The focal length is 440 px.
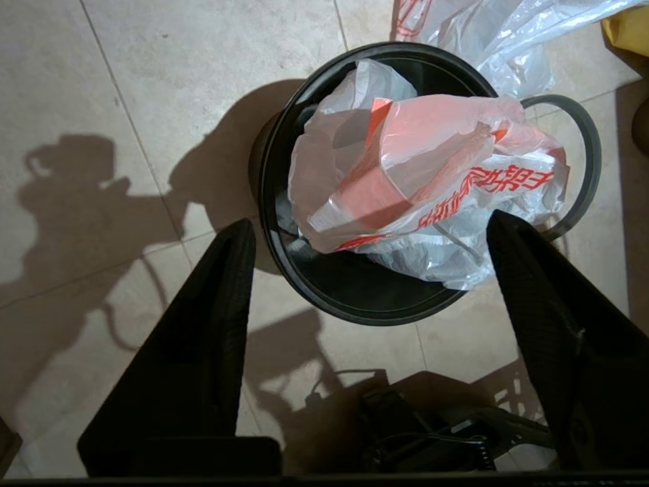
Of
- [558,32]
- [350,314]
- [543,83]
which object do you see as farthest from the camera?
[543,83]

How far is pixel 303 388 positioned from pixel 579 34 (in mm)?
739

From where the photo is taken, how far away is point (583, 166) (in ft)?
2.532

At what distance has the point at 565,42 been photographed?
70.8 cm

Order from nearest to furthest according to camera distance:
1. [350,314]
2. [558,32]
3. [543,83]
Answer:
[350,314] < [558,32] < [543,83]

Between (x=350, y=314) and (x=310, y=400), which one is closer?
(x=350, y=314)

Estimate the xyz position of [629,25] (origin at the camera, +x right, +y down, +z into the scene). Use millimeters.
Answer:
(479, -343, 685)

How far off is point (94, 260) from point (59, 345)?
133 mm

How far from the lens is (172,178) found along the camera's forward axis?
1.971 ft

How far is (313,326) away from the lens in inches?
28.14

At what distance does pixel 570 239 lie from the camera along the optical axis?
0.803 m

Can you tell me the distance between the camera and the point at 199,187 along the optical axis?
61.4cm

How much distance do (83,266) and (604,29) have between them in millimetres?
887

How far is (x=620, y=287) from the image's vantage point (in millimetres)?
864

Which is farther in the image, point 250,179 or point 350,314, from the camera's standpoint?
point 250,179

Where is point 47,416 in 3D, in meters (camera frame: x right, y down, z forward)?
(-0.397, 0.247, 0.630)

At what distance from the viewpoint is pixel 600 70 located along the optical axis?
73.9 centimetres

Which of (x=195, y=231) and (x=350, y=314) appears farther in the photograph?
(x=195, y=231)

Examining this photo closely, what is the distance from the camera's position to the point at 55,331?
60.6cm

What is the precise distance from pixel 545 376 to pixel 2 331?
0.687 meters

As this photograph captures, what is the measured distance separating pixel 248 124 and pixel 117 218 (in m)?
0.216

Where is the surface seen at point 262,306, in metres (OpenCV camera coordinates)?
(-0.096, 0.098, 0.683)

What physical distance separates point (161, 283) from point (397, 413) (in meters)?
0.405
